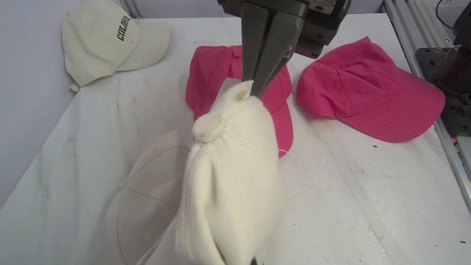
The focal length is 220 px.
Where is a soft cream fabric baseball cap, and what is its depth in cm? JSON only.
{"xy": [108, 44], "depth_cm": 49.1}
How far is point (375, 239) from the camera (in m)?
0.287
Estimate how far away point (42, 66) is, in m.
0.437
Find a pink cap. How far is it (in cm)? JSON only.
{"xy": [354, 89], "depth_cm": 37.4}
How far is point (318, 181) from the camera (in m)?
0.334
